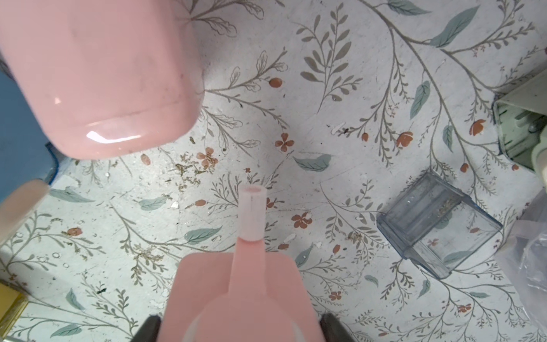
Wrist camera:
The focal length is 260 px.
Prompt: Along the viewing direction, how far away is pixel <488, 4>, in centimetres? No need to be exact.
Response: 17

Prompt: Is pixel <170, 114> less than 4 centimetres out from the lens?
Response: no

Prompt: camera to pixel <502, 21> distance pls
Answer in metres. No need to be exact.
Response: 0.17

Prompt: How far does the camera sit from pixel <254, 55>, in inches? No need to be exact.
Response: 6

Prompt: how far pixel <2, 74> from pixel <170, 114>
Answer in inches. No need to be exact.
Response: 5

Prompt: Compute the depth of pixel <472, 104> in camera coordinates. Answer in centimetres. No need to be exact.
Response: 19

